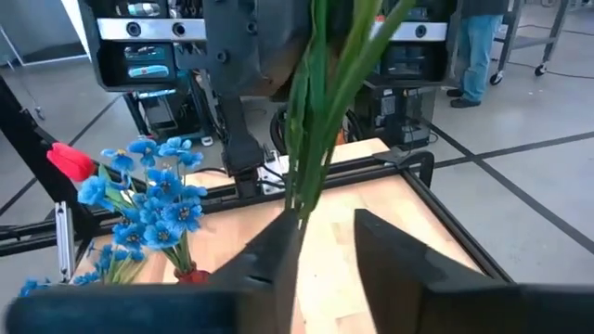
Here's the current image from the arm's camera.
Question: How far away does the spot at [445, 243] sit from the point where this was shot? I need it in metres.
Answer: 0.547 metres or so.

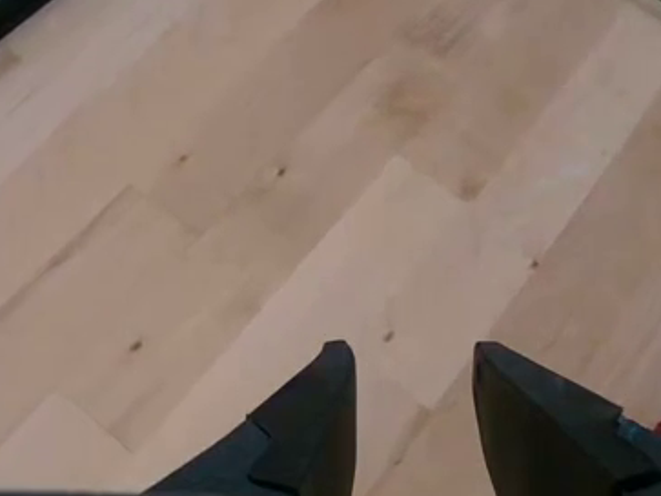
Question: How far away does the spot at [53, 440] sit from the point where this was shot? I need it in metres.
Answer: 0.263 metres or so.

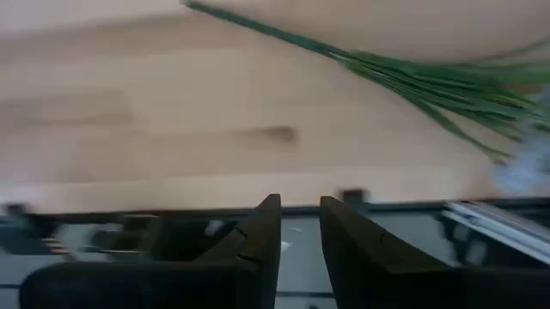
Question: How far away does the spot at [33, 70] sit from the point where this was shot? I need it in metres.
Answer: 0.218 metres or so.

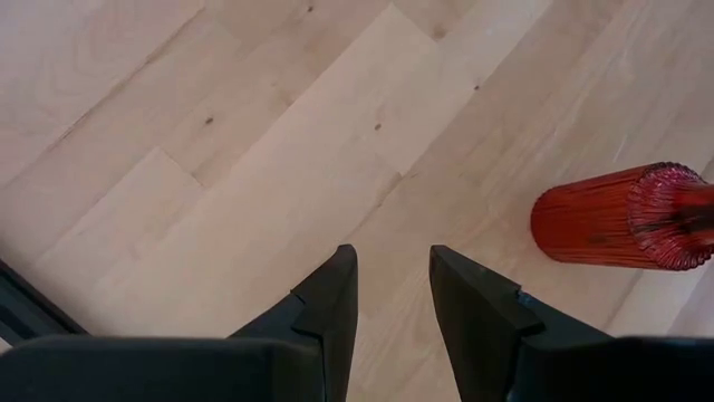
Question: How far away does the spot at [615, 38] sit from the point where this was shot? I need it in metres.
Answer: 0.303 metres or so.

